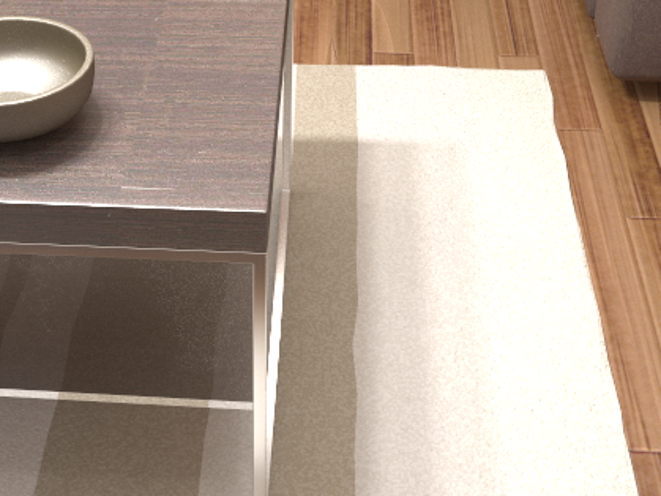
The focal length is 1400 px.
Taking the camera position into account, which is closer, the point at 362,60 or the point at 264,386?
the point at 264,386

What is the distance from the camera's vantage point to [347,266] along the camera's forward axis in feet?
7.72

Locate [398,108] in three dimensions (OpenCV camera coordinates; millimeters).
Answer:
(131, -274, 2770)

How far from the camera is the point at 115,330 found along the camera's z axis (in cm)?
179

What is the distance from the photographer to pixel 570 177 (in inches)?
103

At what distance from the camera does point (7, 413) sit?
2.04 m

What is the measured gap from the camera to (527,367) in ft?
7.11

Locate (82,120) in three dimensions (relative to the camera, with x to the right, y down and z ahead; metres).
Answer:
(-0.30, -0.15, 1.66)

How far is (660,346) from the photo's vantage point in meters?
2.24

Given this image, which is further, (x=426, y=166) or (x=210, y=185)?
(x=426, y=166)

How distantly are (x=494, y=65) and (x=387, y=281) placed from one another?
2.57ft

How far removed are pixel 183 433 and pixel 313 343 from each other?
28 centimetres

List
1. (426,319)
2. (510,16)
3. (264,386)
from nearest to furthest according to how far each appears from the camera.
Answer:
1. (264,386)
2. (426,319)
3. (510,16)

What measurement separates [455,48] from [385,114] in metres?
0.33

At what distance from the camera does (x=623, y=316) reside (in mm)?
2290

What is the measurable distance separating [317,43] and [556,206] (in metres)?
0.73

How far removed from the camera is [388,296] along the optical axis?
90.6 inches

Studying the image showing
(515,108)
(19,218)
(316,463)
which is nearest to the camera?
(19,218)

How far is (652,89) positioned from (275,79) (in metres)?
1.33

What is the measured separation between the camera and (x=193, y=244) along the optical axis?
1.54 m

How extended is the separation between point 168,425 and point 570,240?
801 mm

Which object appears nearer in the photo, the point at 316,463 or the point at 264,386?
the point at 264,386

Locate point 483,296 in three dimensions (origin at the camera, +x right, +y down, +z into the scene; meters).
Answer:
(0.24, 0.08, 2.30)
